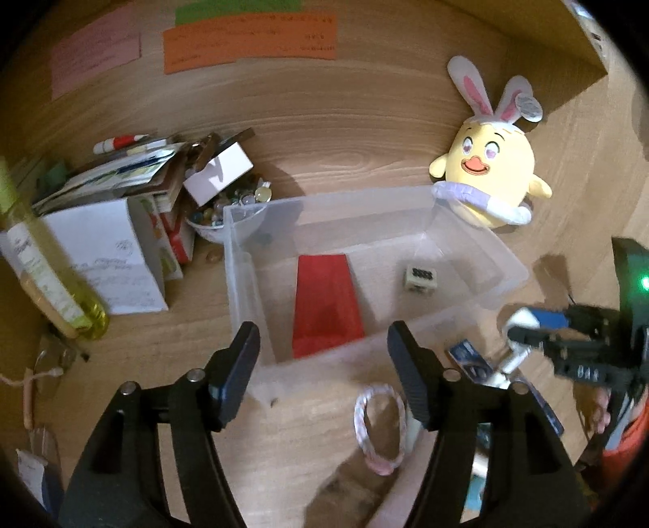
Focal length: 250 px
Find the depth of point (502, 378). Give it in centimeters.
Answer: I'd estimate 16.2 cm.
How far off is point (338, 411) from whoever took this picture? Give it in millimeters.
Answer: I'd estimate 169 mm.
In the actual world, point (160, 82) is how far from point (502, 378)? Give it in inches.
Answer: 18.4 in or so.
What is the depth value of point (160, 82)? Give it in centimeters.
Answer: It's about 18.3 cm away.
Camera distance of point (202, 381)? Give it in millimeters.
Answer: Maybe 65 mm.
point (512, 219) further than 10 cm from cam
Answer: yes
